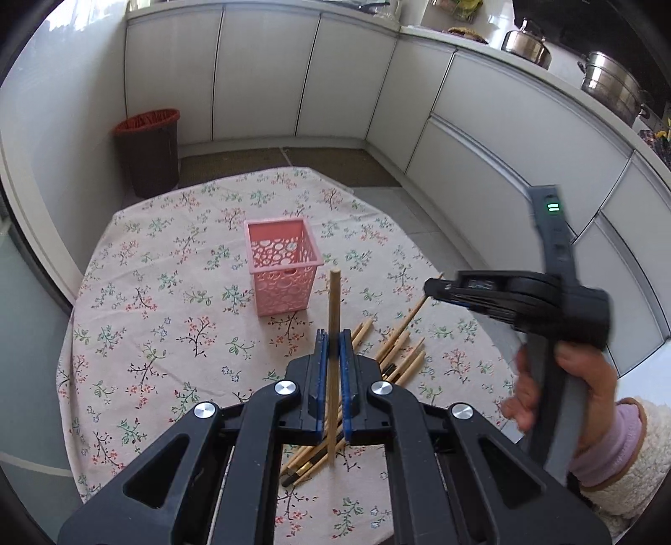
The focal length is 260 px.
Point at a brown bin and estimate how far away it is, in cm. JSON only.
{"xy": [145, 138], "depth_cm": 59.2}
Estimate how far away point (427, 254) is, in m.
0.903
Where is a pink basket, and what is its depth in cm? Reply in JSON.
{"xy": [283, 252], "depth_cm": 33.1}
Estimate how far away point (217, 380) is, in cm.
25.8
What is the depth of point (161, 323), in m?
0.279
